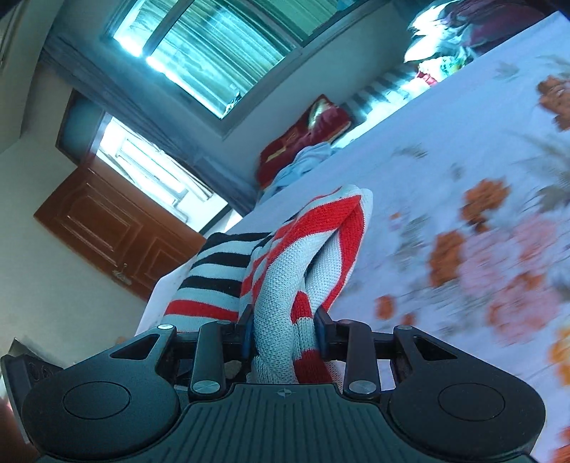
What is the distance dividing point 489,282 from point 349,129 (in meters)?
1.238

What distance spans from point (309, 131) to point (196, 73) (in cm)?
112.0

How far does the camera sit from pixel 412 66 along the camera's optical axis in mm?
1000

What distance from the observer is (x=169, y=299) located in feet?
2.282

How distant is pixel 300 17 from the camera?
1.339 m

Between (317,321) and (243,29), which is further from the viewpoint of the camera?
(243,29)

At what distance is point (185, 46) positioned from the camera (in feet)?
4.825

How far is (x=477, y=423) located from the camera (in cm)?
3.6

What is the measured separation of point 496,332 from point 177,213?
4.419 m

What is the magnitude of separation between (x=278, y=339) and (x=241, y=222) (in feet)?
1.873

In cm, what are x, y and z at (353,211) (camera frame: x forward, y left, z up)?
(11.5, -3.1, 1.5)

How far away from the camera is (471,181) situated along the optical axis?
0.216 m

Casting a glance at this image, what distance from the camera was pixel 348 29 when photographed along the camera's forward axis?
121.7cm

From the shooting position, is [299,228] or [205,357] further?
[299,228]

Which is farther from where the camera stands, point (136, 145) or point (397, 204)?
point (136, 145)

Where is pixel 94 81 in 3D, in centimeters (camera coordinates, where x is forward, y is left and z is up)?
(132.1, 141.9, 123.4)

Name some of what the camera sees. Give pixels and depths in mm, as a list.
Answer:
- floral sheet (499, 267): 154 mm
- wooden door (110, 232): 2055 mm

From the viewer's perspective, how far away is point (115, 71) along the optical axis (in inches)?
53.44
